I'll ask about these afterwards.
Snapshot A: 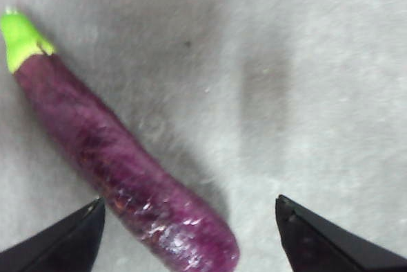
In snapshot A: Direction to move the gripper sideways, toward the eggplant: left.
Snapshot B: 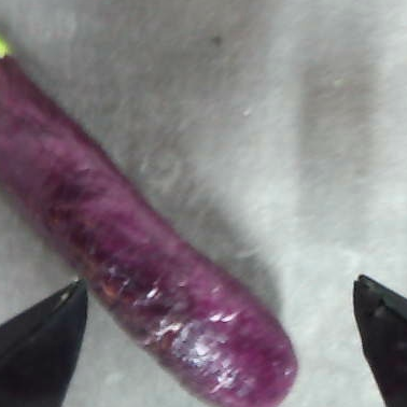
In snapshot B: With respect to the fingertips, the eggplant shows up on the left side of the frame.
